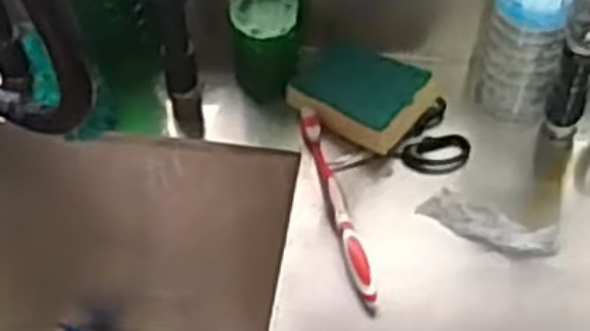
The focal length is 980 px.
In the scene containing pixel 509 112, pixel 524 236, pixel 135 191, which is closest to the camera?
pixel 524 236

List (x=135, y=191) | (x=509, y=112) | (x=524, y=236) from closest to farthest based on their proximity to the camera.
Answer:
(x=524, y=236) < (x=509, y=112) < (x=135, y=191)

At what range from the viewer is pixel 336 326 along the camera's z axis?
2.273ft

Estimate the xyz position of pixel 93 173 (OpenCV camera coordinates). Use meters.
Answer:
(-0.234, 0.009, 1.131)

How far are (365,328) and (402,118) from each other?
6.98 inches

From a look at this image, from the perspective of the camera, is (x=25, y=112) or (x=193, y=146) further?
(x=193, y=146)

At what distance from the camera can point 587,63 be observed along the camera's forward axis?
737mm

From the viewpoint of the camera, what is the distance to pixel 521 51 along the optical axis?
2.480 feet

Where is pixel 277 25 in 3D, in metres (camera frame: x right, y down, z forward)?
(-0.014, -0.110, 0.775)

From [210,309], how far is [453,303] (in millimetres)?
404

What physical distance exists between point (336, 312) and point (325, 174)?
11.5 cm

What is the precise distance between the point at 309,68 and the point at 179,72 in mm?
109

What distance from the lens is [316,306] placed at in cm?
70.4

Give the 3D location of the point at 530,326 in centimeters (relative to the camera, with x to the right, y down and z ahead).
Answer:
(16.5, 11.3, 69.8)

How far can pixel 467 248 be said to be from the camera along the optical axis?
2.424 feet

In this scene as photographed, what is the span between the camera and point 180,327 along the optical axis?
3.495 feet

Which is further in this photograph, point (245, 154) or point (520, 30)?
point (245, 154)

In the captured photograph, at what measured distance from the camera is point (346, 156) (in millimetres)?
796

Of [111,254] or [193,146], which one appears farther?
[111,254]

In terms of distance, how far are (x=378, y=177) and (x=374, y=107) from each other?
56 mm

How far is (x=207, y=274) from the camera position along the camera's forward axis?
105.7cm

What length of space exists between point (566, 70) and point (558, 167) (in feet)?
0.398

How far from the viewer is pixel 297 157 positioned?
2.591ft
